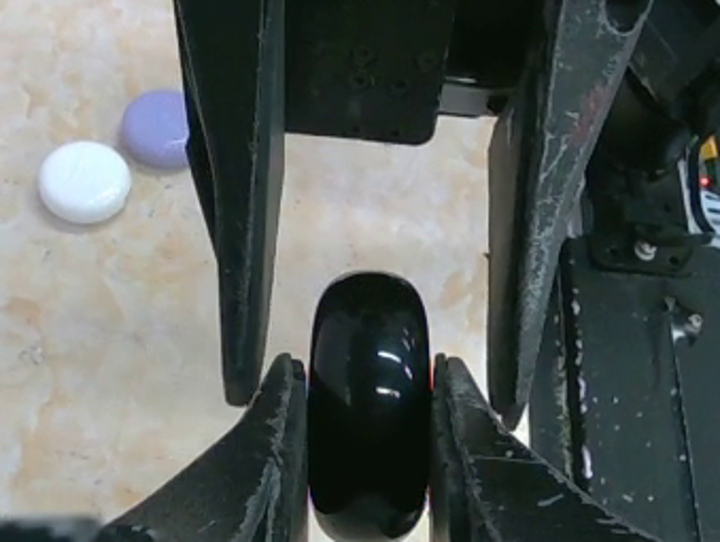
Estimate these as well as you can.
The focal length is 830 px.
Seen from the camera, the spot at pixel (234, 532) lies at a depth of 8 cm.
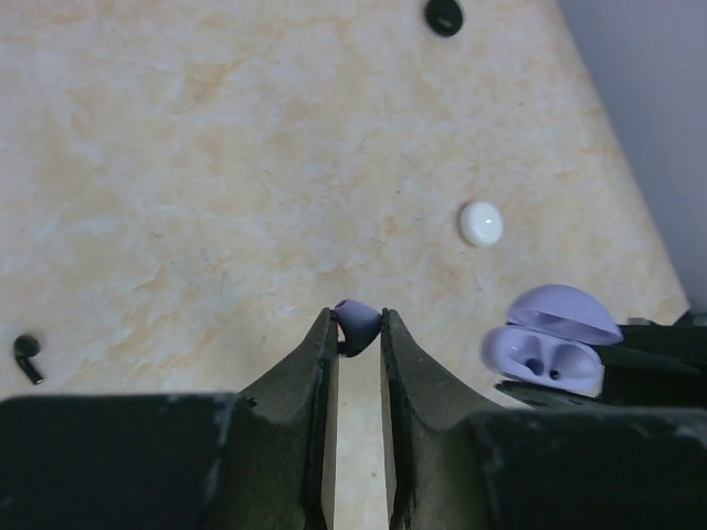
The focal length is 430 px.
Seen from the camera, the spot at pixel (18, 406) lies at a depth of 3 cm.
